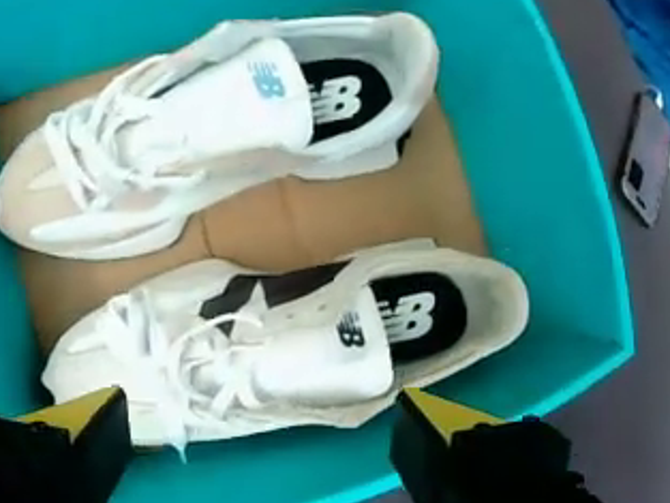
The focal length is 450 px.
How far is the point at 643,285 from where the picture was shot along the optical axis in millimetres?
406

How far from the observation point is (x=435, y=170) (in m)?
0.347

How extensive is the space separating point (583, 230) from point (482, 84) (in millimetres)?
124

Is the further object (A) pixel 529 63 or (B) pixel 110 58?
(B) pixel 110 58

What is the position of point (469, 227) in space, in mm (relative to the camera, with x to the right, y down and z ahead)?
(109, -18, 352)

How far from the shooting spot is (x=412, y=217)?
34.0 centimetres

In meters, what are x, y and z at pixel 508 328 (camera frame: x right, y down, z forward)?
(0.092, 0.041, 0.223)

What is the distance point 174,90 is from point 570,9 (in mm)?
458

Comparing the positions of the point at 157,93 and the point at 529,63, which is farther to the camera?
the point at 529,63

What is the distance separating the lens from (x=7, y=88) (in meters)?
0.249

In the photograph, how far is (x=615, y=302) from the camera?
0.231 metres

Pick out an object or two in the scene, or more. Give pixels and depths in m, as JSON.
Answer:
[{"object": "box", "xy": [521, 112], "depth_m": 0.266}]

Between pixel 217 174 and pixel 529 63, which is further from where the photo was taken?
pixel 529 63

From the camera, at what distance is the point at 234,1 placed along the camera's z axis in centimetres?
26.5

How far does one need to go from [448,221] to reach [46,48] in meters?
0.319

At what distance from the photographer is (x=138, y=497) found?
0.210 m

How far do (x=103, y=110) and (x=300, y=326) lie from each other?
0.153 metres

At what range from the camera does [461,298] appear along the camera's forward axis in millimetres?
299
